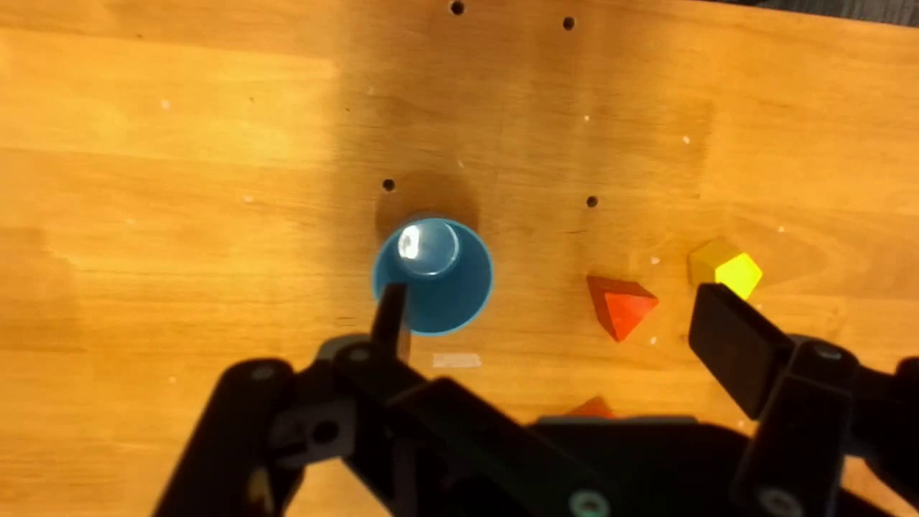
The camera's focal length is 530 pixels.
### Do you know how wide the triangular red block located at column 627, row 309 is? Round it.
5 centimeters

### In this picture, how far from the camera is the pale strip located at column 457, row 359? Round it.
45 centimeters

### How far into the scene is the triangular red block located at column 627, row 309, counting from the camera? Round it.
42 centimeters

